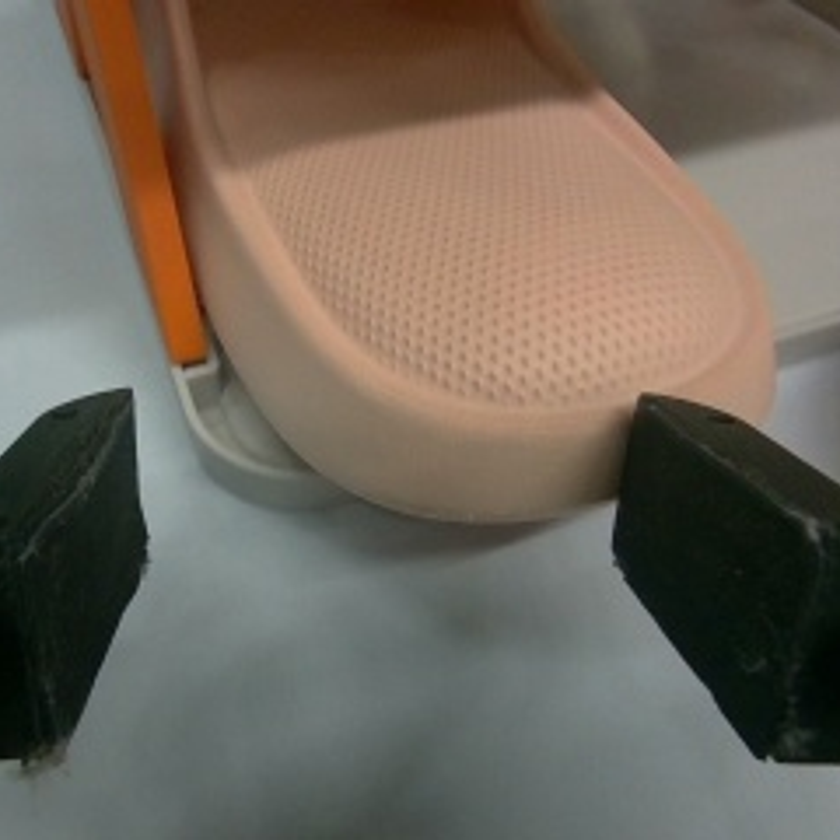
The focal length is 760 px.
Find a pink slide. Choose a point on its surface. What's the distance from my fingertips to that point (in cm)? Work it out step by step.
Where the fingertips would meet: pixel (376, 471), depth ≈ 11.4 cm
Pink slide: pixel (463, 264), depth ≈ 12.1 cm
Forward = object depth - fingertip depth = 12.1 - 11.4 = 0.7 cm
Right of the fingertips ≈ 1.5 cm
Down from the fingertips ≈ -3.2 cm
Straight-line distance = √(forward² + right² + down²) = √(0.7² + 1.5² + (-3.2)²) = 3.6 cm
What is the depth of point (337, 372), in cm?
11.1
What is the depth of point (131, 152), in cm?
12.9
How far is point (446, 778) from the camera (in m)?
0.111
